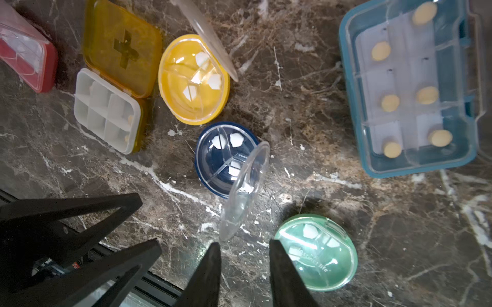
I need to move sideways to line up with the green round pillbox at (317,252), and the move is 7.0 cm to the right.
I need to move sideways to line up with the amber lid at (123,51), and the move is 14.0 cm to the left.
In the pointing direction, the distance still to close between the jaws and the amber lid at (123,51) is 15.8 cm.
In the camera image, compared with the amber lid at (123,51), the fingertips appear lower.
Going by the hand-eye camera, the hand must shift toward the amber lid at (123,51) up.
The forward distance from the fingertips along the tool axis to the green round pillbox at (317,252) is 4.9 cm.
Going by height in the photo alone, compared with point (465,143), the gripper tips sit lower.
